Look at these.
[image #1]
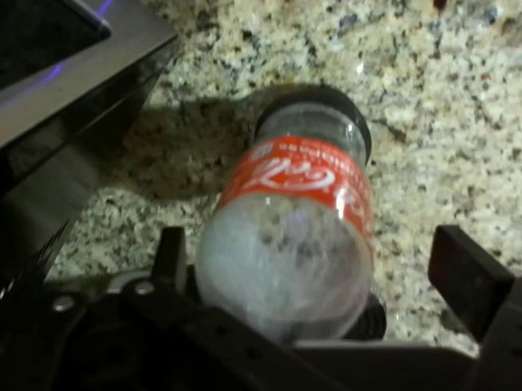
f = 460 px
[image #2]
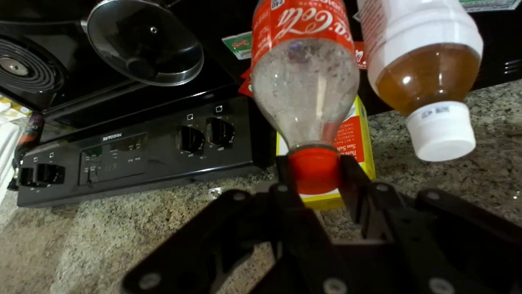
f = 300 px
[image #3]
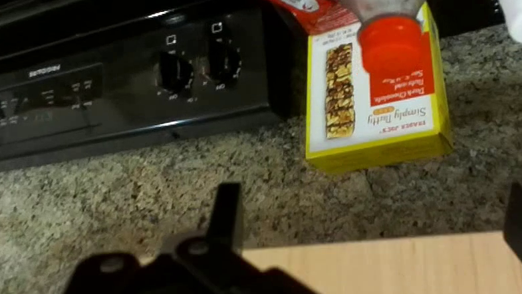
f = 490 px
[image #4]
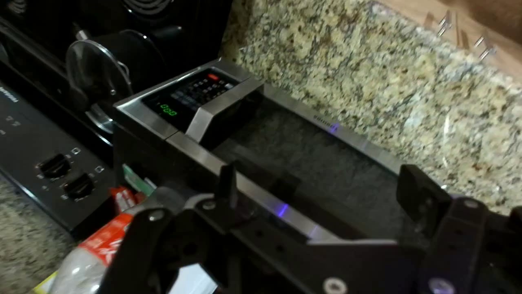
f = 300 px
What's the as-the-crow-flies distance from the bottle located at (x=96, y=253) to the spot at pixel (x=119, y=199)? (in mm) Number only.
255
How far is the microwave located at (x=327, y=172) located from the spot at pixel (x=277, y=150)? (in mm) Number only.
83
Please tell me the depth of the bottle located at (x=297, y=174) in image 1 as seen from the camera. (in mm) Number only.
189
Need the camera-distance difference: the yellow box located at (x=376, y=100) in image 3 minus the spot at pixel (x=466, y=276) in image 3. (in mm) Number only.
245
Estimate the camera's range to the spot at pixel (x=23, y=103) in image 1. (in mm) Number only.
146
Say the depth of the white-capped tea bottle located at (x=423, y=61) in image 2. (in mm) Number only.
169
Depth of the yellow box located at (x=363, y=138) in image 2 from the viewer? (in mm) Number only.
408
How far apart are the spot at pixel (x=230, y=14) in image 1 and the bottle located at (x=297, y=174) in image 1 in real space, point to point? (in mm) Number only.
148
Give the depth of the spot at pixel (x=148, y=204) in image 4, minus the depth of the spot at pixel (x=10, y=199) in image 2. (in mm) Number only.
-618
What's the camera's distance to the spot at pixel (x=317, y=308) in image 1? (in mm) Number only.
158
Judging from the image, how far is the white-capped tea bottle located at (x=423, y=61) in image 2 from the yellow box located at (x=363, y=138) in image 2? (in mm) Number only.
246
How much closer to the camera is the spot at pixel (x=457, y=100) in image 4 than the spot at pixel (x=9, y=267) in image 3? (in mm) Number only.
315
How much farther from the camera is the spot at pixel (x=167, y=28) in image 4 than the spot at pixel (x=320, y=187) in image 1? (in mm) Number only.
439
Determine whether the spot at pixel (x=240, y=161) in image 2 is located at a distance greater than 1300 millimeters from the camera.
No.
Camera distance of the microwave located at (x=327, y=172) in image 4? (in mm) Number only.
457
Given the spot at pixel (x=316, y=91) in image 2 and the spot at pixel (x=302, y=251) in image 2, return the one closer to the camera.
spot at pixel (x=302, y=251) in image 2
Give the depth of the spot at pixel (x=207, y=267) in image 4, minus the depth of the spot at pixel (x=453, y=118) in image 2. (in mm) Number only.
-45
